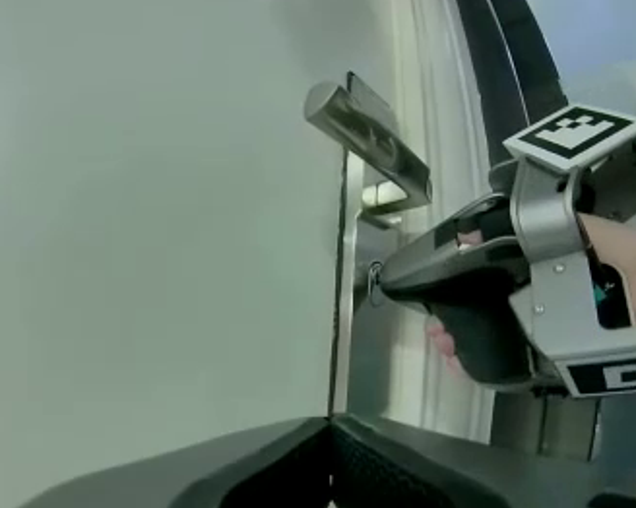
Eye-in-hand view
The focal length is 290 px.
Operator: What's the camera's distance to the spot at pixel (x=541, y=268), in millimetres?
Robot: 110 millimetres
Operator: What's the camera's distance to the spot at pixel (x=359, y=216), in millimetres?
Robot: 234 millimetres
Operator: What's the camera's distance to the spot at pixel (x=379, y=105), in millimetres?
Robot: 285 millimetres
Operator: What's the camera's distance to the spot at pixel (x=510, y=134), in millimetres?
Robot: 511 millimetres
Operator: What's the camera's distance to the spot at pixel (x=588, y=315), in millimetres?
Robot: 87 millimetres
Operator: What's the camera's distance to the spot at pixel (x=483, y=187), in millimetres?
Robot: 352 millimetres
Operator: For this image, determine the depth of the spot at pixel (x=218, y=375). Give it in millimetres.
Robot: 147 millimetres
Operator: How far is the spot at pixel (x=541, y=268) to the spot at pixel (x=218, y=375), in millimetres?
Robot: 169 millimetres
